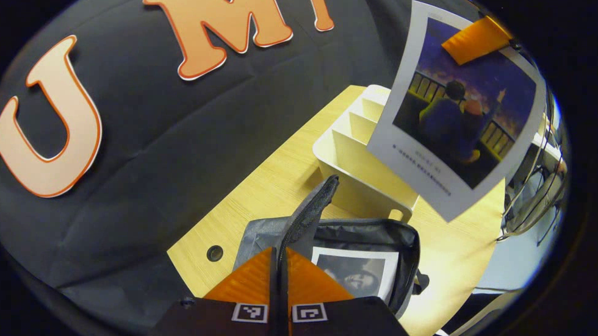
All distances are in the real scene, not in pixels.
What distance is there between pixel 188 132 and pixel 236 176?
254 millimetres

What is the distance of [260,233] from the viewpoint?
1.487 ft

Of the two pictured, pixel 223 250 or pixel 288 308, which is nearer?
pixel 288 308

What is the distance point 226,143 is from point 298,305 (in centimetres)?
49.8

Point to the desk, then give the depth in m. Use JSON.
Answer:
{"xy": [262, 186], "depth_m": 0.602}

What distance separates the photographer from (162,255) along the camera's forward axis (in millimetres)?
462

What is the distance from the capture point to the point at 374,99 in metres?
0.518

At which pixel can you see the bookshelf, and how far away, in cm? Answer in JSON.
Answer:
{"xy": [357, 150], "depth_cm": 45.5}

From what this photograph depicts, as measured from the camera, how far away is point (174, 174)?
40.3cm

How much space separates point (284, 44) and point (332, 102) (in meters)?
0.423

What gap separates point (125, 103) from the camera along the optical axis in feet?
0.755

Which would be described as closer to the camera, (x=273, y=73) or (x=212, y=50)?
(x=212, y=50)

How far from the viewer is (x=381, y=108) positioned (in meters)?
0.512

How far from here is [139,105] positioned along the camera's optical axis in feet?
0.842

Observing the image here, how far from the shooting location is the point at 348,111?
49.0cm

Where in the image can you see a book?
(357, 272)

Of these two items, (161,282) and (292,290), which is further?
(161,282)

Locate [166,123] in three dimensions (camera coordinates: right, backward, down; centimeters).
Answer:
(-27.1, -32.6, -10.9)

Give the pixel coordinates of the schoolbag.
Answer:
(338, 238)

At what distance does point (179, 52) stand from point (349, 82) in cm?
84.8

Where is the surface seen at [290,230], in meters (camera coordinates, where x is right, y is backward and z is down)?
(-0.006, -0.140, 0.053)
